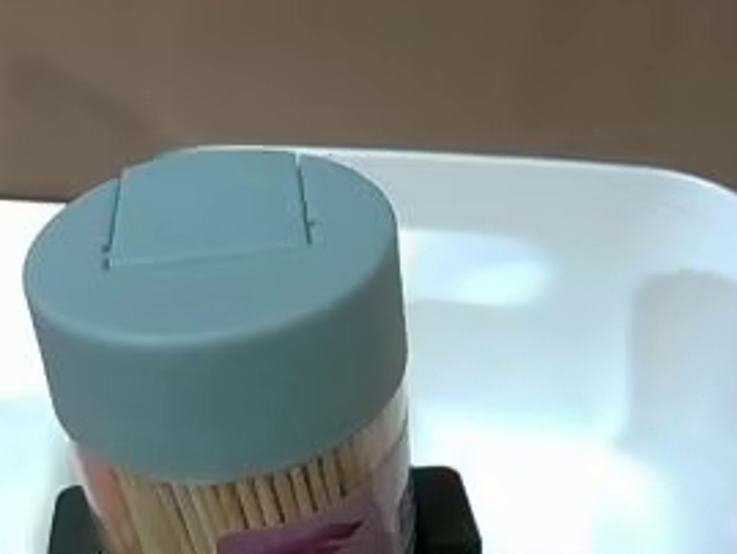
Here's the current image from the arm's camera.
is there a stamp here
no

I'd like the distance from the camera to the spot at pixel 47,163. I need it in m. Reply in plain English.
Somewhere near 0.504 m.

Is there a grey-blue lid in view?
yes

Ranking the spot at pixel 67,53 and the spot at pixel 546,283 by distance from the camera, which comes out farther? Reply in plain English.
The spot at pixel 67,53 is more distant.

